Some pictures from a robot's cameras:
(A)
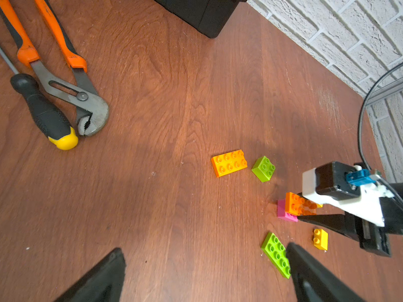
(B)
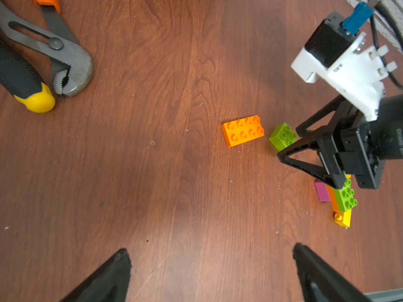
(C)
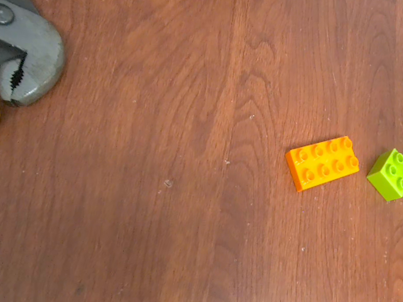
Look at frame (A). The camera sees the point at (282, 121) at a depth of 401 mm.
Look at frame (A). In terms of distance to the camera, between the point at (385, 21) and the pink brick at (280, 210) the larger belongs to the point at (385, 21).
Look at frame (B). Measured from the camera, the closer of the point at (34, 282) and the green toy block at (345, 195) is the point at (34, 282).
